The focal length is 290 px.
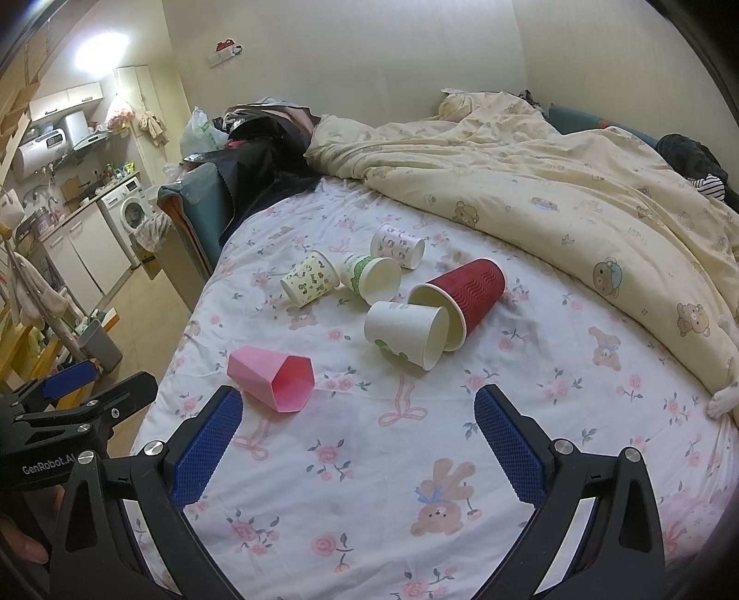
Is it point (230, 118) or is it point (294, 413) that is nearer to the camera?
point (294, 413)

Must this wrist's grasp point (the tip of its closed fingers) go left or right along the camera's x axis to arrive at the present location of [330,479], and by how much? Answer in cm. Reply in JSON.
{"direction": "left", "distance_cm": 2.7}

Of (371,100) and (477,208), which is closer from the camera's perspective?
(477,208)

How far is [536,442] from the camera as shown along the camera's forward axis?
68mm

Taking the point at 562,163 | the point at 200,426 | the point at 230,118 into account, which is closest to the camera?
the point at 200,426

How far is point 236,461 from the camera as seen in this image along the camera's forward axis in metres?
0.254

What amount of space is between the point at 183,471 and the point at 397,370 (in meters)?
0.279

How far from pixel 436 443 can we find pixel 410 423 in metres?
0.035

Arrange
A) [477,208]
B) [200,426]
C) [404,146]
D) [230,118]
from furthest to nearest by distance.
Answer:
1. [230,118]
2. [404,146]
3. [477,208]
4. [200,426]

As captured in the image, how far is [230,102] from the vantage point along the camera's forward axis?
4.081ft

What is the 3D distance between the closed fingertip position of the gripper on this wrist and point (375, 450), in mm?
164

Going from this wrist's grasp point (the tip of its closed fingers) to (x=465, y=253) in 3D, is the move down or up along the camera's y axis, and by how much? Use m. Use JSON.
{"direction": "up", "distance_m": 0.126}

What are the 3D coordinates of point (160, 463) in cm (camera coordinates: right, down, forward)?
(-5.9, 4.7, 6.0)

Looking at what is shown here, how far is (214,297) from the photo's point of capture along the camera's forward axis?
470 mm

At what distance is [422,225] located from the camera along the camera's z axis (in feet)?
1.821

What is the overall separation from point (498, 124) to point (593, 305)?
0.957 meters

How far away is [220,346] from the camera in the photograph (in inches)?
15.53

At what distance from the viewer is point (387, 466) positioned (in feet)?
0.786

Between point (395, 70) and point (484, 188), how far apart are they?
126.1 centimetres

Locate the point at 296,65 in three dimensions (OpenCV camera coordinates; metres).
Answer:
(-0.343, -1.352, 1.139)

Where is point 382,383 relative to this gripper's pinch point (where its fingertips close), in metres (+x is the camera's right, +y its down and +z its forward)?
(0.027, 0.051, 0.185)

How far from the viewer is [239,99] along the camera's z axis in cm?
123.9

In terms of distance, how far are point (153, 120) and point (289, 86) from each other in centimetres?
197.6

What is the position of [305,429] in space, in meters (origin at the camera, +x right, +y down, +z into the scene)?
(-0.057, 0.132, 0.284)

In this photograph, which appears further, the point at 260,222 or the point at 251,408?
the point at 260,222

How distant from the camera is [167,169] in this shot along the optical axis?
79.2 cm

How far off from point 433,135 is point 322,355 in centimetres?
106.4
